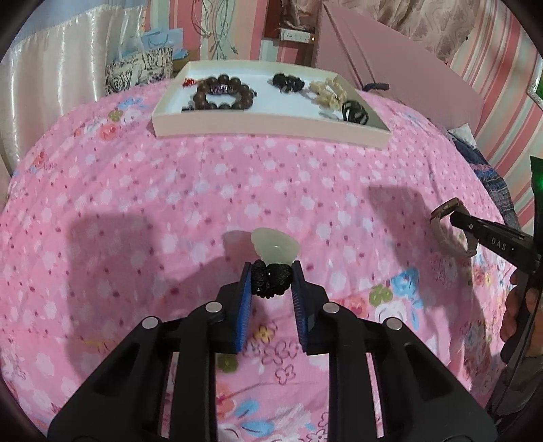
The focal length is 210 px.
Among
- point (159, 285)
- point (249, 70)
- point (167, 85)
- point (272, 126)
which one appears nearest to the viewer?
point (159, 285)

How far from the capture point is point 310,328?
2.63 inches

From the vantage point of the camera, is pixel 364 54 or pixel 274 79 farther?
pixel 364 54

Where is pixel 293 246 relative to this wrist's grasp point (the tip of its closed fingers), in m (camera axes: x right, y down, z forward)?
(0.015, -0.016, 0.005)

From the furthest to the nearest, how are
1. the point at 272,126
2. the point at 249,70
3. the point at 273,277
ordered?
the point at 249,70 → the point at 272,126 → the point at 273,277

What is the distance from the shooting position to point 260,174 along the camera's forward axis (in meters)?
0.21

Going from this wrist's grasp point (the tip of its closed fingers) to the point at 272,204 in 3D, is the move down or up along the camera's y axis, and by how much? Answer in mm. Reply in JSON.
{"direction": "up", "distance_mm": 46}

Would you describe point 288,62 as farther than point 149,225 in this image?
Yes

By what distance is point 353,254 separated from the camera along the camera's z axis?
6.75 inches

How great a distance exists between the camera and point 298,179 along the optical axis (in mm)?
213

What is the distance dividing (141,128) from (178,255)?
0.19 metres

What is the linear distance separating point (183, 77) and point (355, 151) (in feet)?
1.07

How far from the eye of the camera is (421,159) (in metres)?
0.29

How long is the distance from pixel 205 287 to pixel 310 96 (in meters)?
0.36

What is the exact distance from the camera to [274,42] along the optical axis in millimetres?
762

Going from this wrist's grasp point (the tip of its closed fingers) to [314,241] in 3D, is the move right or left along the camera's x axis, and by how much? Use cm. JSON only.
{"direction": "right", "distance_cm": 3.6}

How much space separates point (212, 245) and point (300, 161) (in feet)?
0.44

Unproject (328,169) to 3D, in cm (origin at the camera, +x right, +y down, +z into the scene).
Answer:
(6.6, -5.4, 23.0)

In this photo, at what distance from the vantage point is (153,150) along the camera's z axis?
0.21 metres

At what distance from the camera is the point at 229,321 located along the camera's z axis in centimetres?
6.9

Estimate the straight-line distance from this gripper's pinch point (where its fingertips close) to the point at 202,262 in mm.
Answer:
54

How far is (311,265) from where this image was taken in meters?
0.16

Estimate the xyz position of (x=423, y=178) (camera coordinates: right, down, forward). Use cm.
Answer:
(23.8, -6.0, 26.3)

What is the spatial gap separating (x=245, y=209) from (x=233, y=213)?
0.035ft

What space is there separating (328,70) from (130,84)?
0.85 meters

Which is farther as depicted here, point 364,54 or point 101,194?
point 364,54

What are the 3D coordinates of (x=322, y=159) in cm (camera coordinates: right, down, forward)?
(6.0, -6.7, 23.8)
